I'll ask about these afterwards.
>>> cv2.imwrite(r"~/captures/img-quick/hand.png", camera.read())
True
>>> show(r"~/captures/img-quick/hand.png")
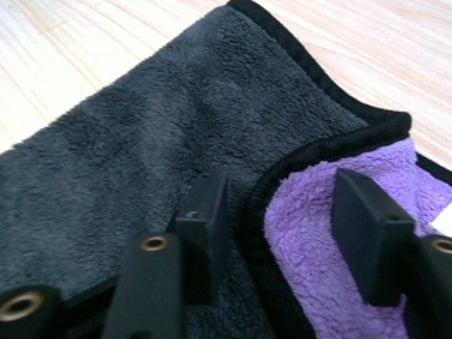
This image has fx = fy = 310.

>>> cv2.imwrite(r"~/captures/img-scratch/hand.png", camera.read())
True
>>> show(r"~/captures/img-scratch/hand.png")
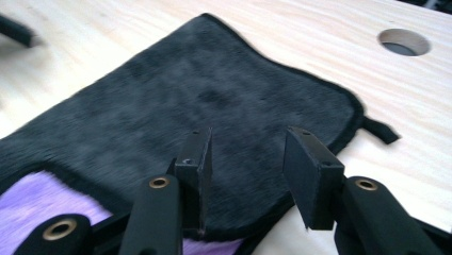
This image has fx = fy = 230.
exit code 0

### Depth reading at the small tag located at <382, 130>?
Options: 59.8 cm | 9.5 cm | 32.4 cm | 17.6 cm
17.6 cm

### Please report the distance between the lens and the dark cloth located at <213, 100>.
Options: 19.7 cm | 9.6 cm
19.7 cm

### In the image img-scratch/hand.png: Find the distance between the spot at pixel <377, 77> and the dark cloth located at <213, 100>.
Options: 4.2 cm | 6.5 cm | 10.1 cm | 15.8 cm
15.8 cm

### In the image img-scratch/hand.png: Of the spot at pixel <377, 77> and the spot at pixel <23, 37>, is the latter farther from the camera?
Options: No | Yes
Yes

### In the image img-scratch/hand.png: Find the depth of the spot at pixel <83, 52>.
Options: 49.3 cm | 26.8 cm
26.8 cm

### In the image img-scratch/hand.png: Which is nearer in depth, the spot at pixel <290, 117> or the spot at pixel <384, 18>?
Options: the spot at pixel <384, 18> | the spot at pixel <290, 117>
the spot at pixel <290, 117>

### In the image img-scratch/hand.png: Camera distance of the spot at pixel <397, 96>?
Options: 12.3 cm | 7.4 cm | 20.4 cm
20.4 cm

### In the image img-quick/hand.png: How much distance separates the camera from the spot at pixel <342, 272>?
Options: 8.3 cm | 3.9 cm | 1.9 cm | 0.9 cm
8.3 cm

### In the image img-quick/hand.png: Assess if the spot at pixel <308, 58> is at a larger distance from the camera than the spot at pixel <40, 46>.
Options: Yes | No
No

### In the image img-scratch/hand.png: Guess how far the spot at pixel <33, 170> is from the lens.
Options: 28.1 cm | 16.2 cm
16.2 cm

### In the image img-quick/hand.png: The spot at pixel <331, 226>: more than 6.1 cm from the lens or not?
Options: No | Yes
Yes

